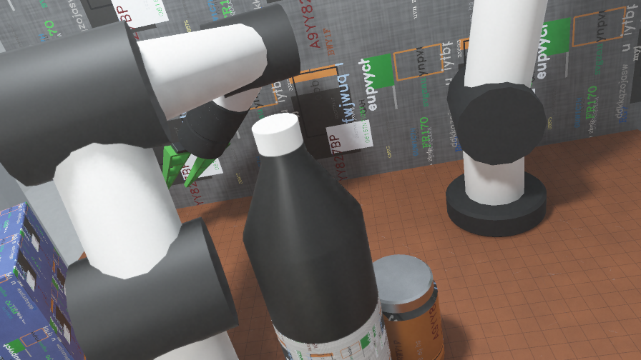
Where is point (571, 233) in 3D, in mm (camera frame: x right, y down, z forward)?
(322, 68, 612)

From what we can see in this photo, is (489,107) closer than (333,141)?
Yes

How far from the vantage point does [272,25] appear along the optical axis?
0.549 m

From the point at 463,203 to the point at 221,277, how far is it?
399 millimetres

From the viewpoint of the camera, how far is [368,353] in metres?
0.365

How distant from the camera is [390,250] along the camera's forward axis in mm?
655

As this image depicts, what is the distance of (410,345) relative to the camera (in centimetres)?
44.4

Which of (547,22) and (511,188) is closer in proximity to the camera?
(511,188)

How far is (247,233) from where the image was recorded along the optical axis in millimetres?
330

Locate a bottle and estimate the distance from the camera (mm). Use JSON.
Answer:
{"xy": [311, 253], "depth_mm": 306}

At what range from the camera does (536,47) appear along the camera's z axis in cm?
54.2

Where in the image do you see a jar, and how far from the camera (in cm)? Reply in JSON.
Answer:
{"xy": [410, 308], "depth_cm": 42.5}

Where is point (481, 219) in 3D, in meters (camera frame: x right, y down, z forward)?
(0.211, 0.052, 0.624)

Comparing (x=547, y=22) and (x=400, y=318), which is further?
(x=547, y=22)

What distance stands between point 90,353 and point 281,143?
0.619ft

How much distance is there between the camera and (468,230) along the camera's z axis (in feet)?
2.127

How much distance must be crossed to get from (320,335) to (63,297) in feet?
1.078

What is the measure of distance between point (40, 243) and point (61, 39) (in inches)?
11.61

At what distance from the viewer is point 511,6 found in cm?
50.6
